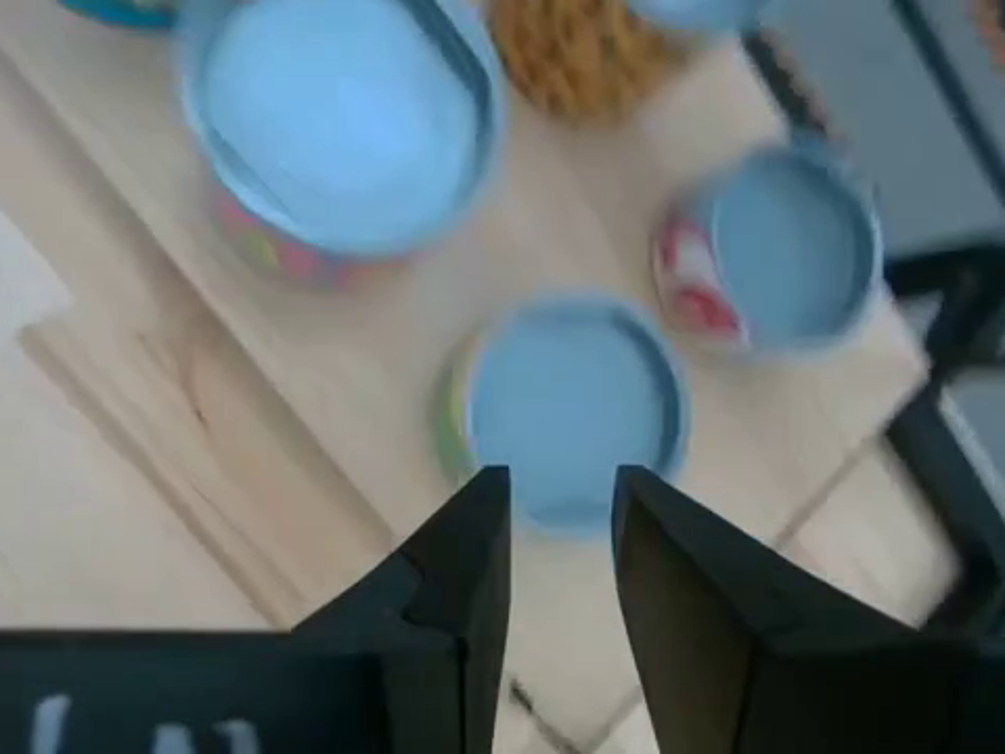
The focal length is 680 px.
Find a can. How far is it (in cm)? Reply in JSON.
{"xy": [350, 156], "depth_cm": 13.6}
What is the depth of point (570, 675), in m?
0.20
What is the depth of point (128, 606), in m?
0.20
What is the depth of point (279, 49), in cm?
13.2
